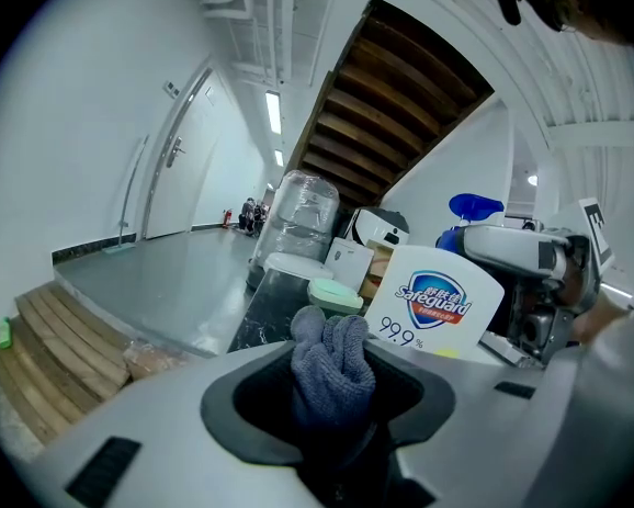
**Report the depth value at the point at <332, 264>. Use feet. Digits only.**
4.0

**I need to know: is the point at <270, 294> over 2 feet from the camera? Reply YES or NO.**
NO

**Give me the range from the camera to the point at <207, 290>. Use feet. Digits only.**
3.8

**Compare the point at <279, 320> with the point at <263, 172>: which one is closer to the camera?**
point at <279, 320>

